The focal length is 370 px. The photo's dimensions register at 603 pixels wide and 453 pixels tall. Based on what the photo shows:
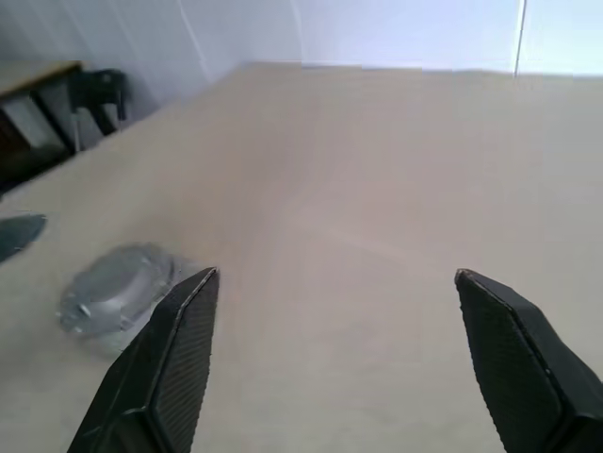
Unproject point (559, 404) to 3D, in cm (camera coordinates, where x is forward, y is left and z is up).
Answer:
(6.2, -4.4, -3.0)

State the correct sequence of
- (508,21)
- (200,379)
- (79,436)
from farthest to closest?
(508,21) > (200,379) > (79,436)

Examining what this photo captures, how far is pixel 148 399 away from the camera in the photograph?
6.2cm

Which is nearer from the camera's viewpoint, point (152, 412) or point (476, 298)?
point (152, 412)

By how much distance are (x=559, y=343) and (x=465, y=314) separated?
0.028 m

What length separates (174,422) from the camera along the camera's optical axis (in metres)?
0.068

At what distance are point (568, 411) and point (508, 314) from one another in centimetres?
2.1

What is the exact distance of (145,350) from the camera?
7.0cm

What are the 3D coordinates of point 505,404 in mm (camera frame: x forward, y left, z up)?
(76, -43, -37)

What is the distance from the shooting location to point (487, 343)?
85mm

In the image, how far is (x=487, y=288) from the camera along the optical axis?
88 mm

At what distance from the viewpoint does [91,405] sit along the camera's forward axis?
2.45 inches

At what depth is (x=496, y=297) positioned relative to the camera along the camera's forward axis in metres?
0.084

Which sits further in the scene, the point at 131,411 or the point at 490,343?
the point at 490,343

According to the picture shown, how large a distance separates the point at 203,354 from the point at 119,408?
1.05 inches

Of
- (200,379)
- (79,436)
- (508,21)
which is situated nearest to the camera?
(79,436)

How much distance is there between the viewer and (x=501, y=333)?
80 mm

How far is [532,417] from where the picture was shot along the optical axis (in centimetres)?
6.8

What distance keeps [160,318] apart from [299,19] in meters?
0.793

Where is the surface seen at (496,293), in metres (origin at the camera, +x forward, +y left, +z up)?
(0.085, -0.046, -0.016)
